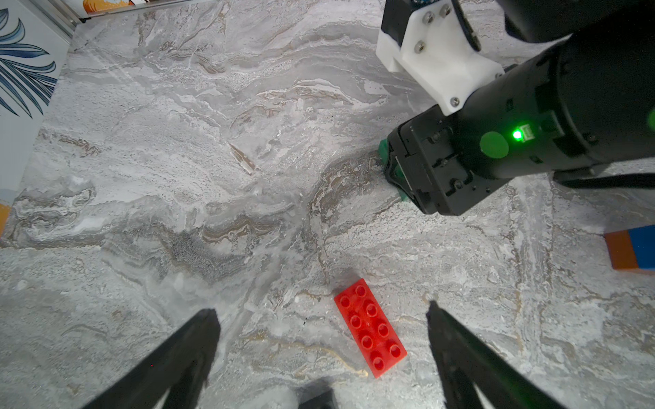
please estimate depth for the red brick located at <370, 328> 19 cm.
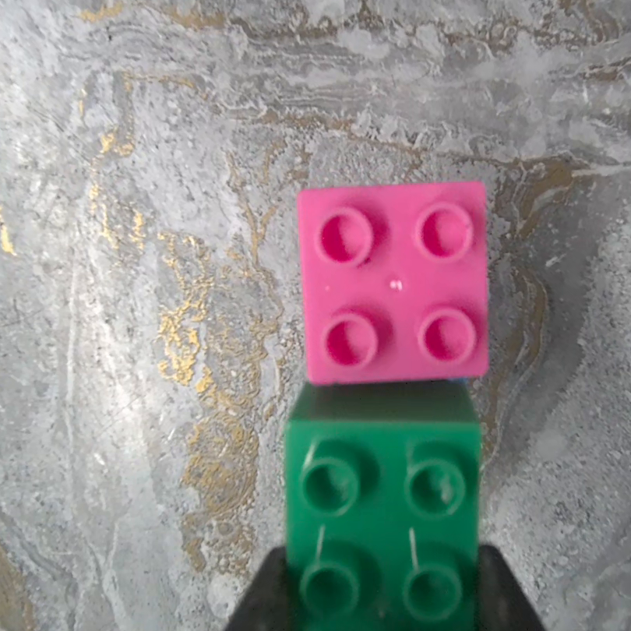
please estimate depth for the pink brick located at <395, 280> 9 cm.
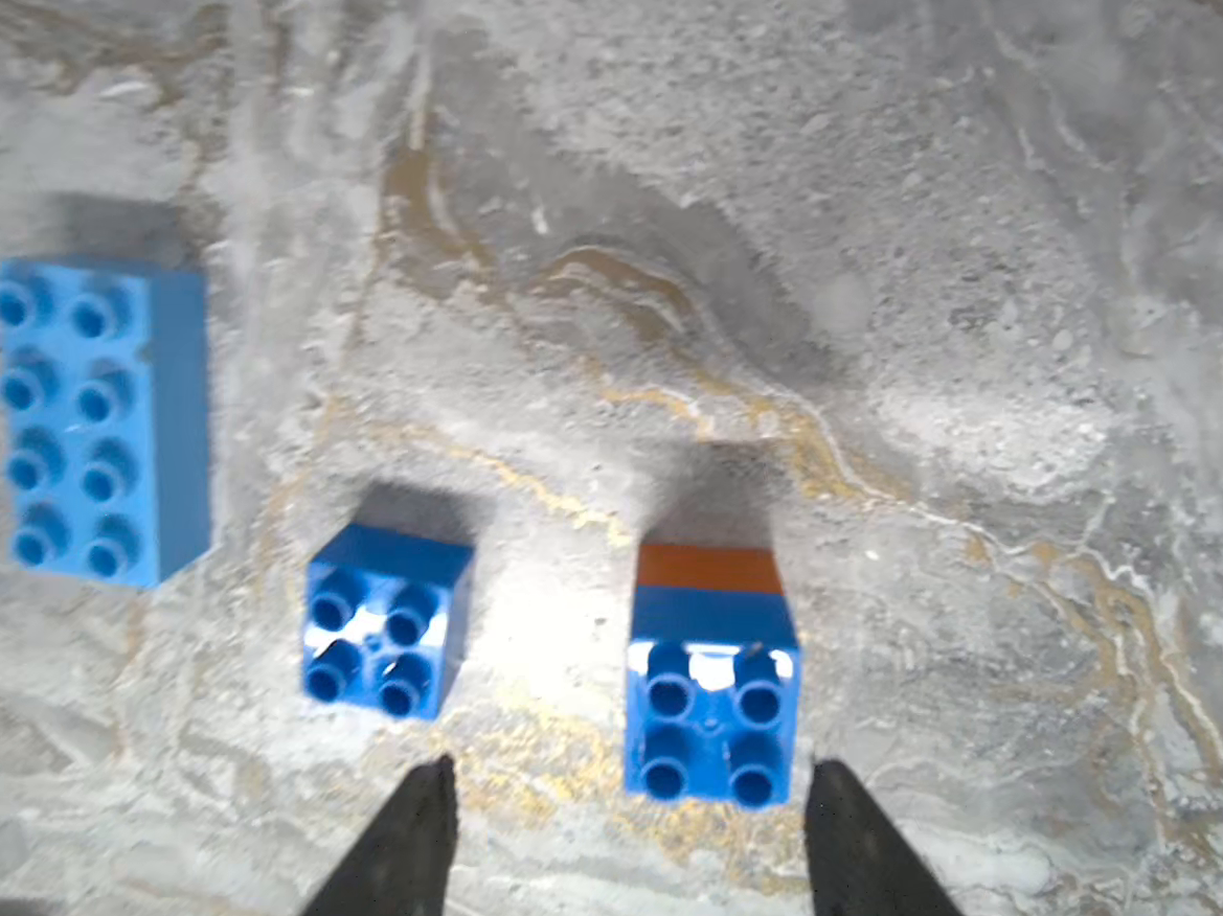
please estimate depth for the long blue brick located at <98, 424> 14 cm.
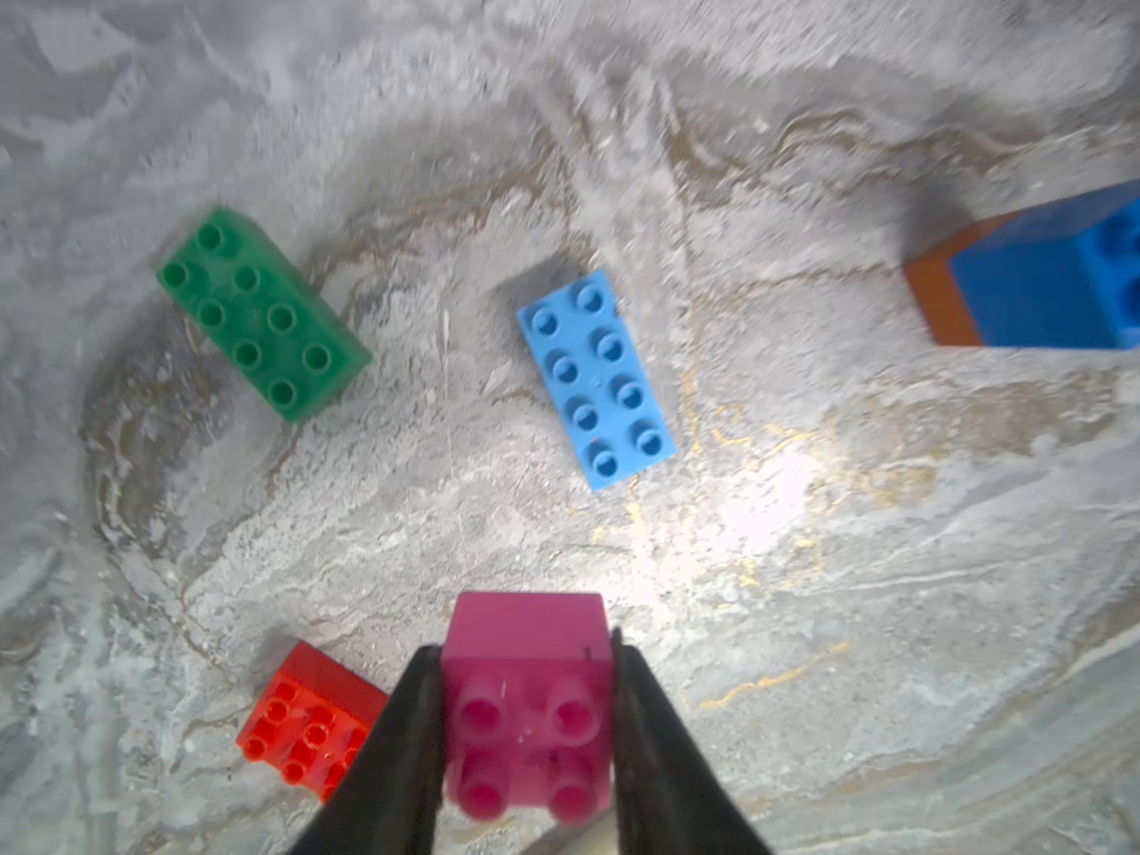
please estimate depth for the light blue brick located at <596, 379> 16 cm.
